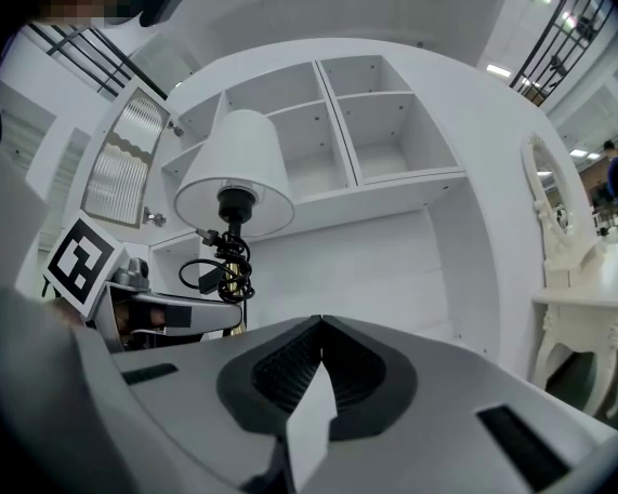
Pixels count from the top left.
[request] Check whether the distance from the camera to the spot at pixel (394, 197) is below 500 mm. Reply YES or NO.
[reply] YES.
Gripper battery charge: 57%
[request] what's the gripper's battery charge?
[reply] 57%
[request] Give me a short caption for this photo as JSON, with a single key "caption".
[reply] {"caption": "Wide-angle gripper view of a lamp with its cord coiled up, in front of empty white shelves"}
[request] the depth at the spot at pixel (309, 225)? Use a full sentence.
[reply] Along the camera's viewing axis, the spot at pixel (309, 225) is 521 mm out.
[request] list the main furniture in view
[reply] white shelving unit, white vanity table with mirror
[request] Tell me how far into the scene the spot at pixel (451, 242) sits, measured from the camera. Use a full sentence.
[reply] The depth at the spot at pixel (451, 242) is 394 mm.
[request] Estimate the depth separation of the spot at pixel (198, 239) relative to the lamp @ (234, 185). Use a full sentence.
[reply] Measured from the camera, the spot at pixel (198, 239) sits behind the lamp @ (234, 185) by 224 mm.
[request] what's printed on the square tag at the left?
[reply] It has a blocky black-and-white pattern, like a fiducial marker.
